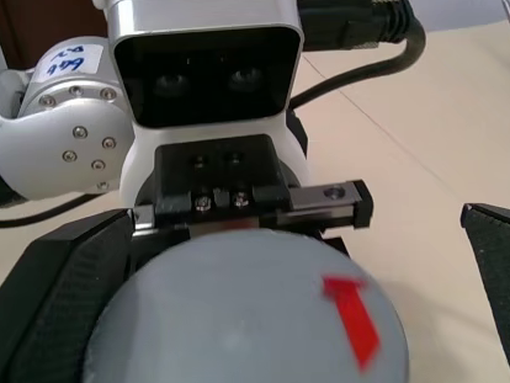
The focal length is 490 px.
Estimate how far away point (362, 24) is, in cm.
13.5
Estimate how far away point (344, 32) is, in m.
0.137
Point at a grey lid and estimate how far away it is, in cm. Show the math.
Pixel: (223, 373)
Edge pixels: (88, 354), (407, 354)
Size in pixels = 407 − 88 = 319 px
Real size ≈ 4.7 cm
Depth = focal length × real size / size in pixels = 490 × 4.7 / 319 = 7.2 cm
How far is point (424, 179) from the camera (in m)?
0.445
